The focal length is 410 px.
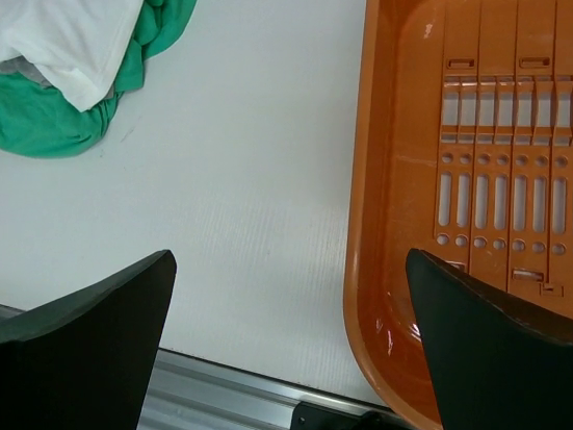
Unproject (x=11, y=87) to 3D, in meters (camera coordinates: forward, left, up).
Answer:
(0.500, 0.340, 0.157)

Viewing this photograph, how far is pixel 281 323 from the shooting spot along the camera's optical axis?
41.7cm

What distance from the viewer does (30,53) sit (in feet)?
1.427

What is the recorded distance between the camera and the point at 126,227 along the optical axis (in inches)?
18.74

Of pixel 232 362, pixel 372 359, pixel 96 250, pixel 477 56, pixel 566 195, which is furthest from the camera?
pixel 96 250

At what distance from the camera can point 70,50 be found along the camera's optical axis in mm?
443

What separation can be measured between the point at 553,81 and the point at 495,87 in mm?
48

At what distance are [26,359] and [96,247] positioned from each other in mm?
451

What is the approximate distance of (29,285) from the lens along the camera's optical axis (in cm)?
50.1

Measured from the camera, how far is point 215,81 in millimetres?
470

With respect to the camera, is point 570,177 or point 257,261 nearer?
point 570,177

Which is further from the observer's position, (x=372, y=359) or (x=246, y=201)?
(x=246, y=201)

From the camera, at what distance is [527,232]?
350mm

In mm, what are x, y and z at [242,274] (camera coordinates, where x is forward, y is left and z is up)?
(433, 46, -63)

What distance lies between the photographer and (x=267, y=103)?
45.0 cm

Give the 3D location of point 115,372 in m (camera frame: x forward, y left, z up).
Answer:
(0.104, 0.044, -0.040)

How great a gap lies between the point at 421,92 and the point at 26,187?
0.490m

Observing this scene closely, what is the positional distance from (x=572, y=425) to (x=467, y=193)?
332mm

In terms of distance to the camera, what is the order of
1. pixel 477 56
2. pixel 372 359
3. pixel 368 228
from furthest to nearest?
pixel 477 56 > pixel 368 228 > pixel 372 359

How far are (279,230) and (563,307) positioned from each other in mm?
265

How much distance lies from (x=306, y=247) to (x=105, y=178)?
261 millimetres

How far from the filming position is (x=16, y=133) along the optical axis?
1.636 feet

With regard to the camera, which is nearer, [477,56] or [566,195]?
[566,195]
